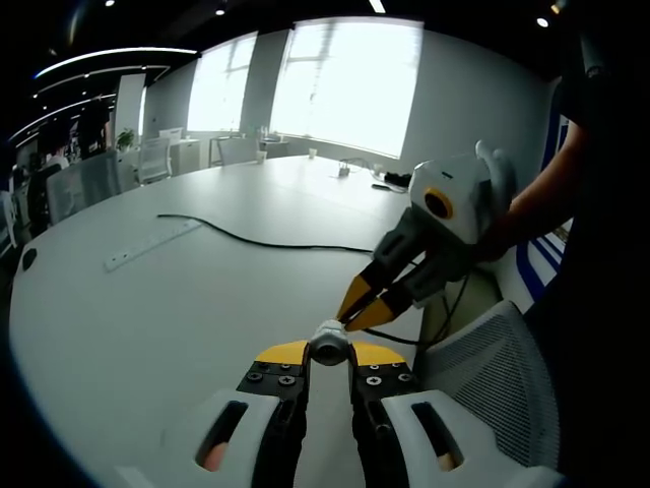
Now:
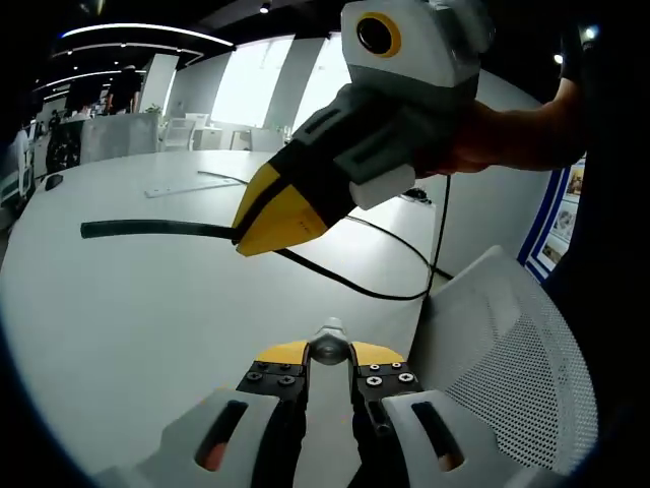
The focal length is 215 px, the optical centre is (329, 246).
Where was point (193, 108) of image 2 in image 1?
[168, 121]
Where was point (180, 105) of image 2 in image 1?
[155, 121]
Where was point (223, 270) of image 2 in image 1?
[182, 375]
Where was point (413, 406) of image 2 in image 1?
on the gripper
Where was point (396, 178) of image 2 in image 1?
moved
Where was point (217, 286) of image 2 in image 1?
[180, 396]
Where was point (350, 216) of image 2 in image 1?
[328, 243]
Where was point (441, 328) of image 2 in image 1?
hidden
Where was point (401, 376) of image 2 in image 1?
on the gripper
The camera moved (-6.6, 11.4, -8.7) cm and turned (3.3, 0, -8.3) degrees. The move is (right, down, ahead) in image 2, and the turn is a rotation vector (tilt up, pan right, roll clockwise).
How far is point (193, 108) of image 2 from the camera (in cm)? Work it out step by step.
Same point in image 1: (168, 121)
Lens distortion: too large to triangulate
Depth ≈ 392.1 cm
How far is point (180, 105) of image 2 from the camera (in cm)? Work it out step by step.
Same point in image 1: (155, 121)
Lens distortion: too large to triangulate
Depth ≈ 410.9 cm
